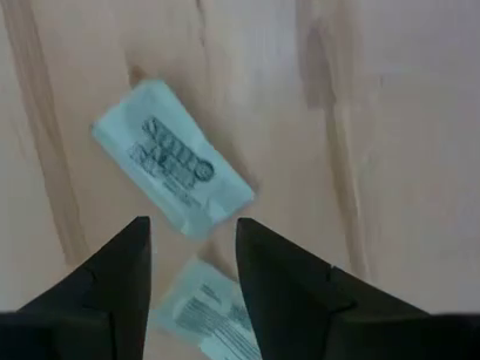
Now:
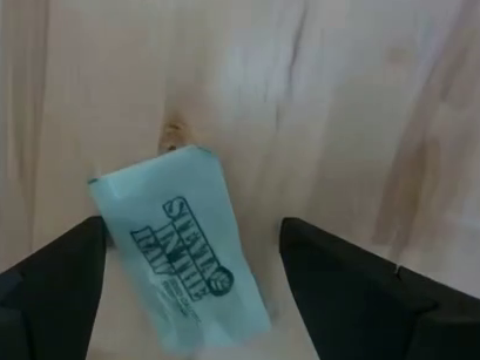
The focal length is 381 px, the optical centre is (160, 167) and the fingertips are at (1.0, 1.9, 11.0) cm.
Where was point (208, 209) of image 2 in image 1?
[177, 120]
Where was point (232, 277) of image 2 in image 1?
[212, 165]
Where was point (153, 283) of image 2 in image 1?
[156, 185]
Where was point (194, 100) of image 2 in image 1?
[142, 50]
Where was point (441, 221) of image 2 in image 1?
[353, 75]
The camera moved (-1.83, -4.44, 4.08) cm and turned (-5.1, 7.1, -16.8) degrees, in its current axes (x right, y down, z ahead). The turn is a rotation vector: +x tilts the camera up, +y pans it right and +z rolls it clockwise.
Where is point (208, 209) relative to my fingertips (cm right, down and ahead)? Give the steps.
Same point in image 1: (177, 120)
Lens distortion: small
Without the rotation = (177, 120) rotated by (5.1, -7.1, 16.8) degrees = (148, 86)
Disparity in y = 86 − 209 = -123 px
Pixels from centre = 86 − 167 = -81 px
Depth = (focal length × move down − pixels from centre × move ahead) / disparity = (381 × (-4.44) − (-81) × 4.08) / (-123) = (-1691.64 − (-330.48)) / (-123) = -1361.16 / (-123) = 11.1 cm
Right of the camera = (x − centre x) × depth / focal length = (208 − 160) × 11.1 / 381 = 1.4 cm
Down from the camera = (y − centre y) × depth / focal length = (209 − 167) × 11.1 / 381 = 1.2 cm
From the fingertips = (right, down, depth) − fingertips = (1.4, 1.2, 11.1) − (1.0, 1.9, 11.0) = (0.4, -0.7, 0.1) cm
Would closing now pinch that exact spot? yes
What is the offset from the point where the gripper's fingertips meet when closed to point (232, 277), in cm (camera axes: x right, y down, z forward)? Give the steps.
Same point in image 1: (212, 165)
Lens distortion: small
Without the rotation = (212, 165) rotated by (5.1, -7.1, 16.8) degrees = (168, 140)
Disparity in y = 140 − 277 = -137 px
Pixels from centre = 140 − 167 = -27 px
Depth = (focal length × move down − pixels from centre × move ahead) / disparity = (381 × (-4.44) − (-27) × 4.08) / (-137) = (-1691.64 − (-110.16)) / (-137) = -1581.48 / (-137) = 11.5 cm
Right of the camera = (x − centre x) × depth / focal length = (232 − 160) × 11.5 / 381 = 2.2 cm
Down from the camera = (y − centre y) × depth / focal length = (277 − 167) × 11.5 / 381 = 3.3 cm
From the fingertips = (right, down, depth) − fingertips = (2.2, 3.3, 11.5) − (1.0, 1.9, 11.0) = (1.2, 1.4, 0.5) cm
Would closing now pinch that exact spot? maybe
